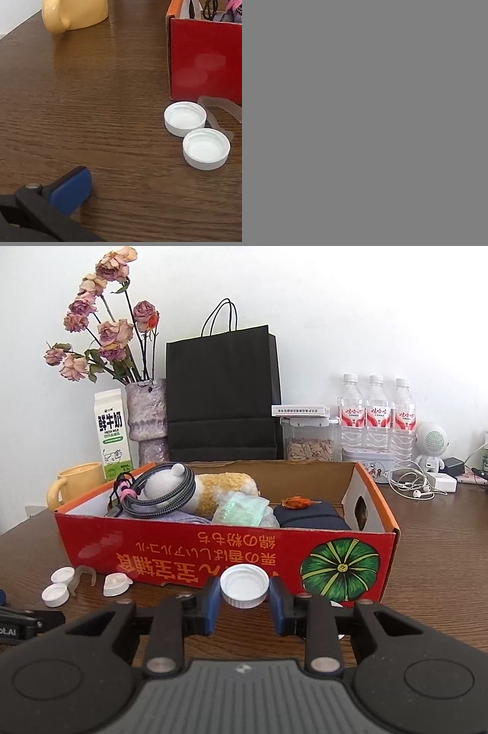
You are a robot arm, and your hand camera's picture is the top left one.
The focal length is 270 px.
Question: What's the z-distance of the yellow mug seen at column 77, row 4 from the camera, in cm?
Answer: Approximately 34.0 centimetres

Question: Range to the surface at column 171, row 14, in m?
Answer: Approximately 0.169 metres

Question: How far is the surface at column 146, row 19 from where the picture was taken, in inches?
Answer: Approximately 14.5 inches

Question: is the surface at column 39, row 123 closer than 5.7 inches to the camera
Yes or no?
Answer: No

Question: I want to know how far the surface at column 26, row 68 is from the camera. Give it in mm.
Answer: Approximately 294 millimetres

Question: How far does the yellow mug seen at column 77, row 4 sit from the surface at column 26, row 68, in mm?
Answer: Approximately 118 millimetres

